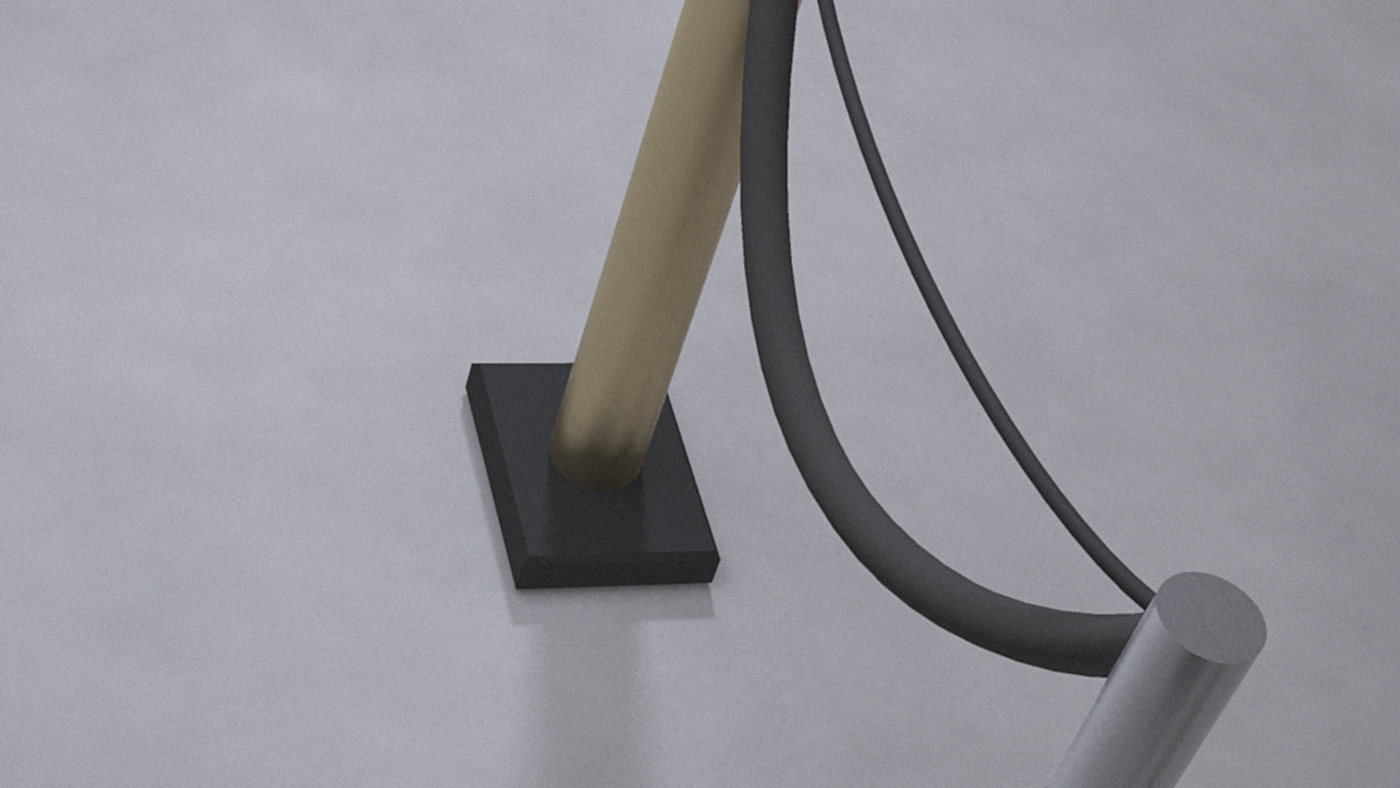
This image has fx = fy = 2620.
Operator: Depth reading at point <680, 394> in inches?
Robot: about 33.7 inches
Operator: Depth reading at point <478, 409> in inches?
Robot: about 32.2 inches
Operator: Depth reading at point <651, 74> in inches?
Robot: about 38.2 inches
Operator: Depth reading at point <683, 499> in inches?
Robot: about 31.6 inches
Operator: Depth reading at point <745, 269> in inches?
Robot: about 26.3 inches
